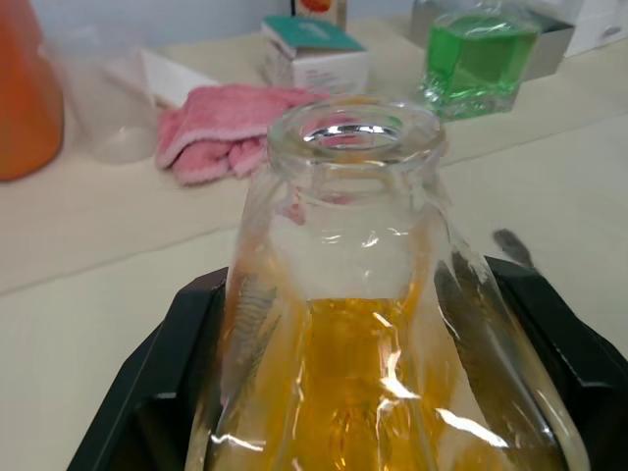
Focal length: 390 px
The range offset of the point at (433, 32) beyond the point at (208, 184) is five centimetres.
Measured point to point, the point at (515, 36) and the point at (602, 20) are twenty-three centimetres apart.
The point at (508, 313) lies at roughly seven centimetres from the camera.
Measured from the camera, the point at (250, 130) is thirty-two centimetres away.
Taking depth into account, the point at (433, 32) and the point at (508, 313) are thirty-seven centimetres apart.
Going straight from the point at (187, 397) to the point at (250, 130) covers twenty-nine centimetres.
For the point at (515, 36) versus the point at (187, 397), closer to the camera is the point at (187, 397).
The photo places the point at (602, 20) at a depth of forty-eight centimetres.
